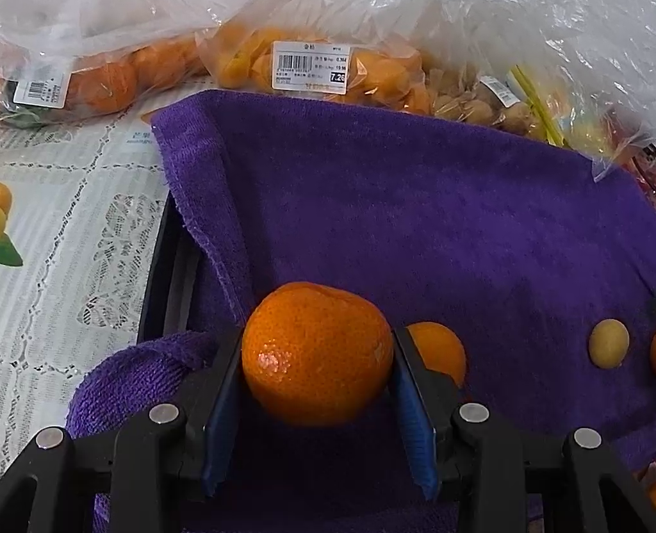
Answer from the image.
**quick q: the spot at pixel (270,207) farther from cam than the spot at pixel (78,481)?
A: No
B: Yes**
B

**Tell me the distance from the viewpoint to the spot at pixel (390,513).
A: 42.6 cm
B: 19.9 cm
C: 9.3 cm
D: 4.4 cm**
C

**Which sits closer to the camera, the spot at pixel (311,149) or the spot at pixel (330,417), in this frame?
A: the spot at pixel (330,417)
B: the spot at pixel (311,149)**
A

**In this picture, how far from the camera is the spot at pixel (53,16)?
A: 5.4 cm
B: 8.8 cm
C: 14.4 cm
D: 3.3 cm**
C

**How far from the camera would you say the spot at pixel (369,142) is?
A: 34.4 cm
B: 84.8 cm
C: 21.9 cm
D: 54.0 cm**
C

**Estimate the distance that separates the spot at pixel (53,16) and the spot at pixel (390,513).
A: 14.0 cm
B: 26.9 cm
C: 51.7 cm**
B

